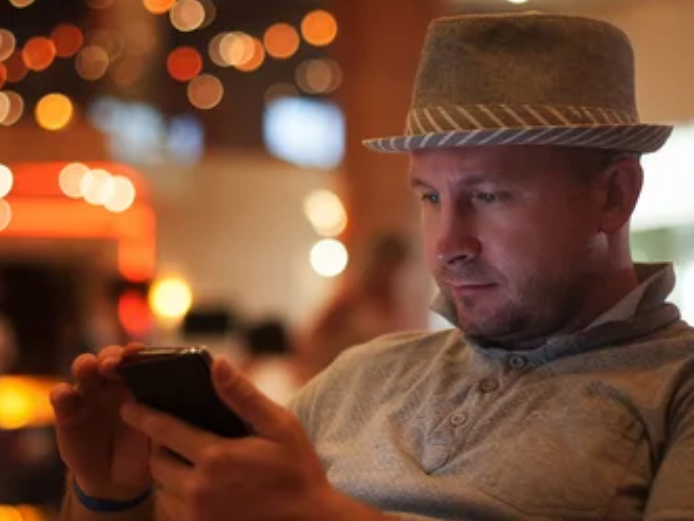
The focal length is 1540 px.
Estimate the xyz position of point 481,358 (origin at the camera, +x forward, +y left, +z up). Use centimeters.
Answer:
(172, -15, -11)

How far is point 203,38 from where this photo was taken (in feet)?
40.4

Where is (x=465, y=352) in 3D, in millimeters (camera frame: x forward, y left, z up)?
(1775, -136, -106)

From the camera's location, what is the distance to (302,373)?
18.9 feet

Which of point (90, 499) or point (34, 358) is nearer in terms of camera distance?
point (90, 499)

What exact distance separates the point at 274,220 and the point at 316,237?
39 centimetres

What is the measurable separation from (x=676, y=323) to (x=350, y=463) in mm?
387

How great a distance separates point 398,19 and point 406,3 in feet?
0.28

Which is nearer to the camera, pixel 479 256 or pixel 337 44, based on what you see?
pixel 479 256

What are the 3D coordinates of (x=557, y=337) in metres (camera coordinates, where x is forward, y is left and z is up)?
(1.66, -0.23, -0.08)

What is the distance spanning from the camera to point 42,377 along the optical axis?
40.5 feet

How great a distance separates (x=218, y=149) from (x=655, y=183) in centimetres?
351

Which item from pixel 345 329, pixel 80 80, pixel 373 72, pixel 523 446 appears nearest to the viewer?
pixel 523 446

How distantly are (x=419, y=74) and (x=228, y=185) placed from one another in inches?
429

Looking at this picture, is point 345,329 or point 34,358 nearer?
point 345,329

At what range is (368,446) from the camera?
5.56 ft

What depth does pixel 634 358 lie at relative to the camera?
1612 mm

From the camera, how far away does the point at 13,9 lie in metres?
11.5

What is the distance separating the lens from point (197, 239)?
40.9 ft

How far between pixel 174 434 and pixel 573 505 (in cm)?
40

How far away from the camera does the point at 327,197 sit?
1295cm

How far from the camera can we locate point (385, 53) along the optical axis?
22.3ft

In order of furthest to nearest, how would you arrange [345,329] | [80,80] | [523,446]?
[80,80] → [345,329] → [523,446]
